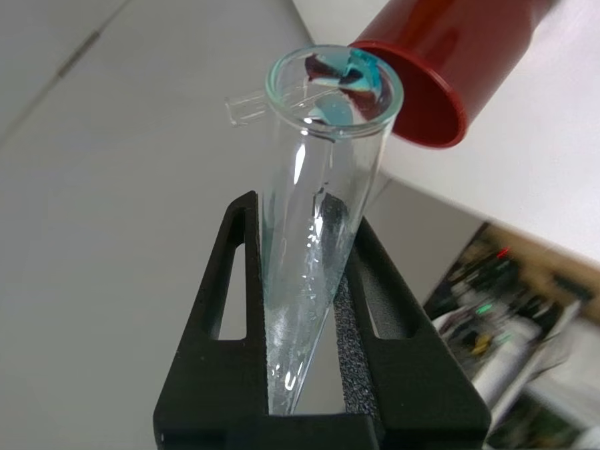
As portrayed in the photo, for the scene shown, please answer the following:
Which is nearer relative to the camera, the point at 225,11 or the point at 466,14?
the point at 466,14

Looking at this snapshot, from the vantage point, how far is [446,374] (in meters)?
0.075

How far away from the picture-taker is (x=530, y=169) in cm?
38.8

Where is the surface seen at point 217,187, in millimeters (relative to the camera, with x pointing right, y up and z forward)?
(-87, 39, 445)

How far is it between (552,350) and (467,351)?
395mm

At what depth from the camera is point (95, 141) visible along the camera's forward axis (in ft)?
1.107

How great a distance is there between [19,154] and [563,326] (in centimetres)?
237.0

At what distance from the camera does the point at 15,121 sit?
0.951 feet

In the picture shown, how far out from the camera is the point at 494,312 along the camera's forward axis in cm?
233.7

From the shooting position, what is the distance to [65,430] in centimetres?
44.1

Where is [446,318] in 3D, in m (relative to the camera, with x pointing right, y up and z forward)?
(0.806, -0.522, 2.490)

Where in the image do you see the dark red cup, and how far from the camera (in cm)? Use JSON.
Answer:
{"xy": [449, 44], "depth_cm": 21.2}

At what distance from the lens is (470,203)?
52.0 cm

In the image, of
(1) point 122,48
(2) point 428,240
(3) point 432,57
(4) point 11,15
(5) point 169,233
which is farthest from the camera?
(2) point 428,240

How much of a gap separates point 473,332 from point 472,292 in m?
0.213

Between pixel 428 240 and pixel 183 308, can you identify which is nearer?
pixel 183 308

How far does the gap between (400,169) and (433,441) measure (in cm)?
52.3

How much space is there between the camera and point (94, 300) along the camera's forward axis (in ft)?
1.299
